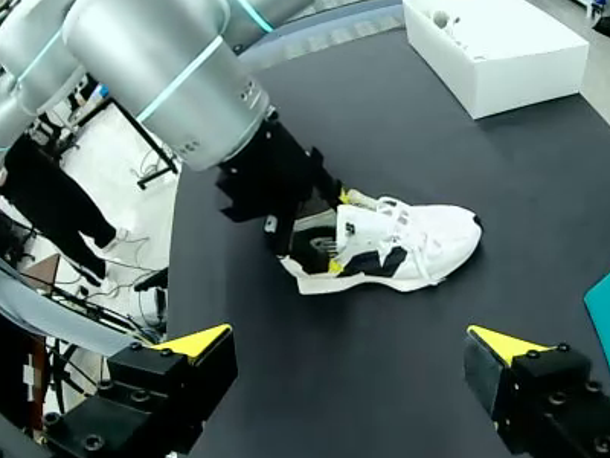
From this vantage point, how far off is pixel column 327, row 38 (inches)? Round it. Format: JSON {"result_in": 35}
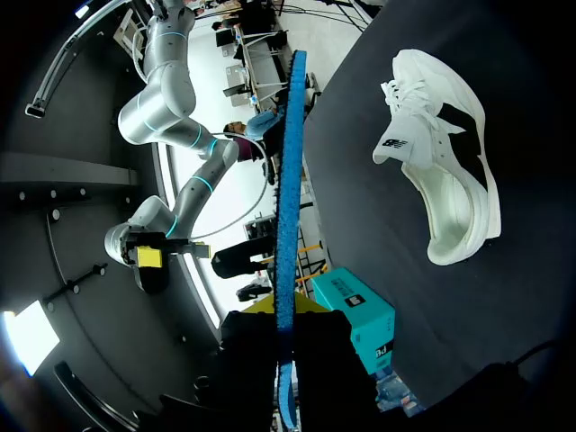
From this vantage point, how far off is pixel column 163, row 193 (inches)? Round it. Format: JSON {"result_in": 101}
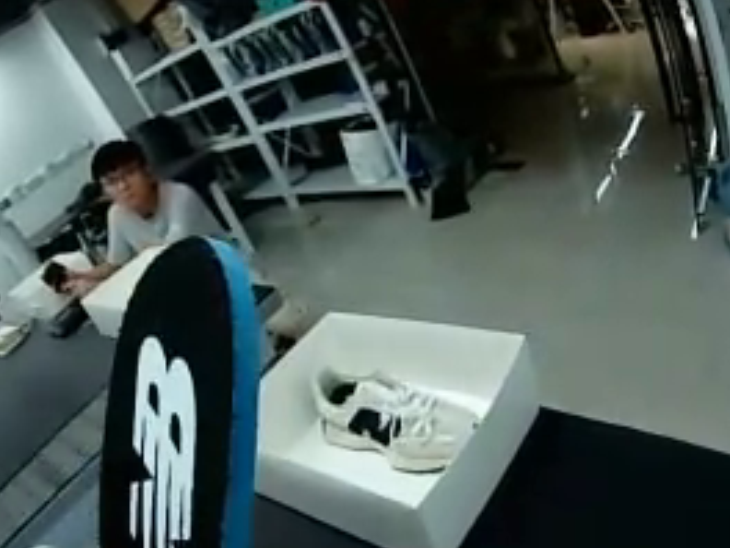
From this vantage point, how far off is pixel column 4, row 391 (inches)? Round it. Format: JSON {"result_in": 66}
